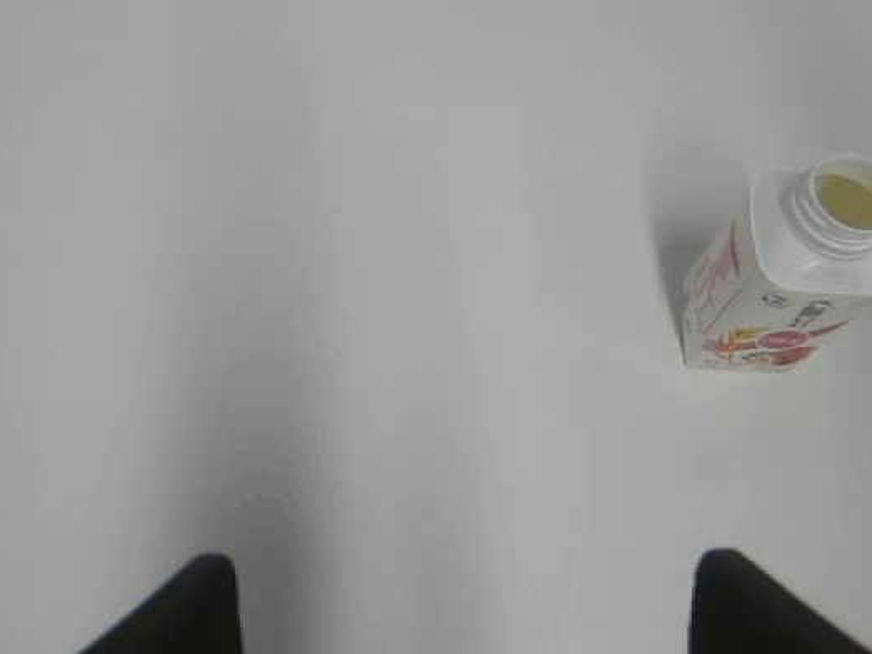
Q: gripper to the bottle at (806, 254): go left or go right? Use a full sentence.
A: Measured against the claw, the bottle at (806, 254) lies right.
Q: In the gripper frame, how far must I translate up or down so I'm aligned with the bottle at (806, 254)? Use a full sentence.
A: In end-effector coordinates, the vertical delta from the gripper's pointing axis to the bottle at (806, 254) is 0.4 centimetres up.
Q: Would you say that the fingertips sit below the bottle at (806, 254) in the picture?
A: Yes.
